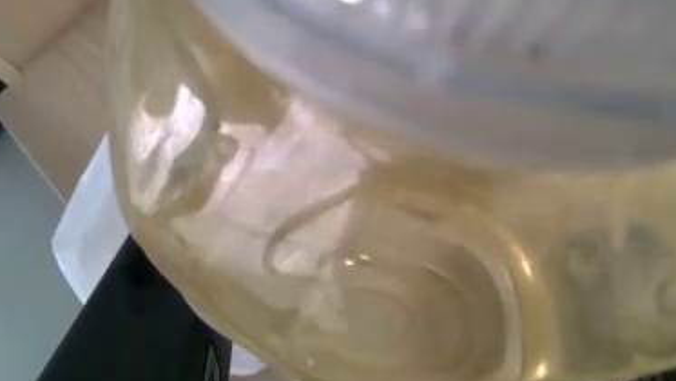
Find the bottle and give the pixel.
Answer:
[495, 175]

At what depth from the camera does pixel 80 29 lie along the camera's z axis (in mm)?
740

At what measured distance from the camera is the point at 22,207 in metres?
1.688

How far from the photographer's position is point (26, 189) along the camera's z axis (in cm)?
172.3

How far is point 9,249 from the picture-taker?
1.614 m

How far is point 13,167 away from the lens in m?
1.791

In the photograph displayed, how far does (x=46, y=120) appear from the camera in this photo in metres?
0.661

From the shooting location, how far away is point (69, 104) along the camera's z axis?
2.164ft
